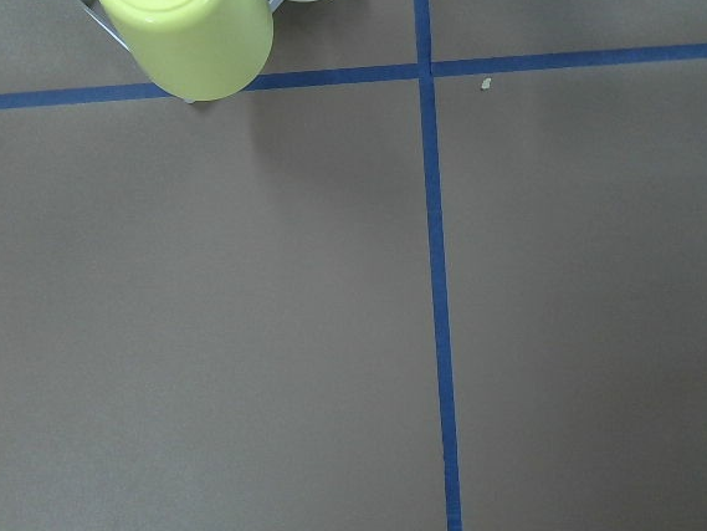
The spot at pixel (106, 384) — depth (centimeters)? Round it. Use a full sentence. The spot at pixel (106, 384) appears at a camera distance of 38 cm.
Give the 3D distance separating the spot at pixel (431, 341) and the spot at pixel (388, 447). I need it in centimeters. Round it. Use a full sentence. From the spot at pixel (431, 341) to the spot at pixel (388, 447) it is 8 cm.
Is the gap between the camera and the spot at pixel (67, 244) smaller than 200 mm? No.
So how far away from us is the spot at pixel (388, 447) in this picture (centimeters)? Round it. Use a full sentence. Looking through the camera, the spot at pixel (388, 447) is about 39 cm away.
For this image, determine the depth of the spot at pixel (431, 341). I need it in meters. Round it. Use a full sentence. The distance from the camera to the spot at pixel (431, 341) is 0.39 m.
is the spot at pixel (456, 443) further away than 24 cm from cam Yes.
